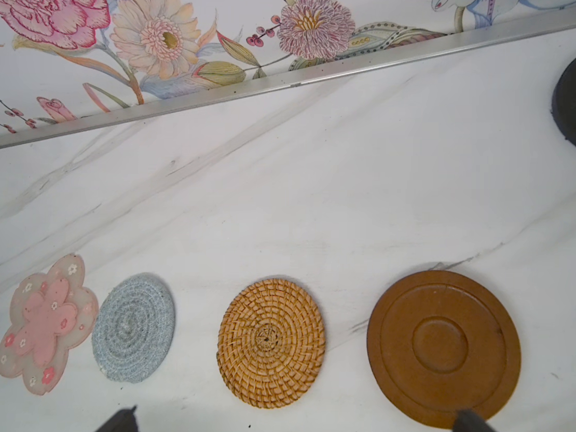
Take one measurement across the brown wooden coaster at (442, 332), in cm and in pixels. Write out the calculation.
Physical size ≈ 10.7 cm
Edges: (371, 367), (514, 329)
Size in the image = sqrt((514 - 371)^2 + (367 - 329)^2) = 148 px
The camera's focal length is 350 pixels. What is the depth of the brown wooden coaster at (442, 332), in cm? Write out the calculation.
Distance = focal length * physical size / size in the image = 350 * 10.7 / 148 = 25.3 cm
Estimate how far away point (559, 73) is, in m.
0.315
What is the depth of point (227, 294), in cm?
35.6
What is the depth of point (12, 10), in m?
0.413
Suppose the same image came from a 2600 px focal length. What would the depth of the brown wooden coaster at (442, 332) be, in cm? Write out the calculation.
Distance = focal length * physical size / size in the image = 2600 * 10.7 / 148 = 188.0 cm
